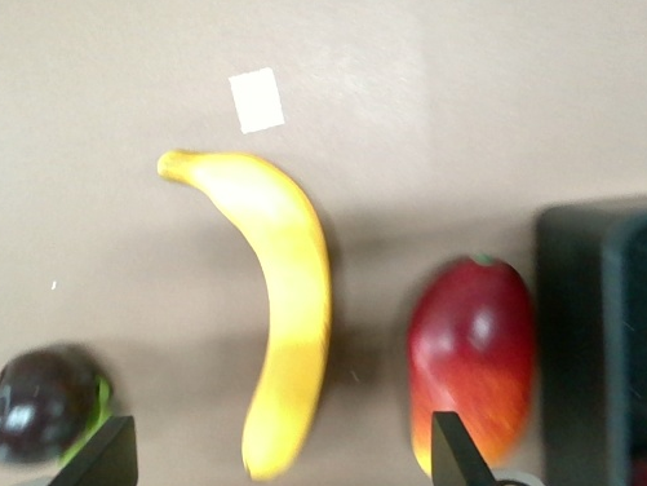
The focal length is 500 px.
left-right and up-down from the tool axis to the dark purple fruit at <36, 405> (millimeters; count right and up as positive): (-135, -33)
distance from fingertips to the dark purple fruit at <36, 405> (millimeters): 165
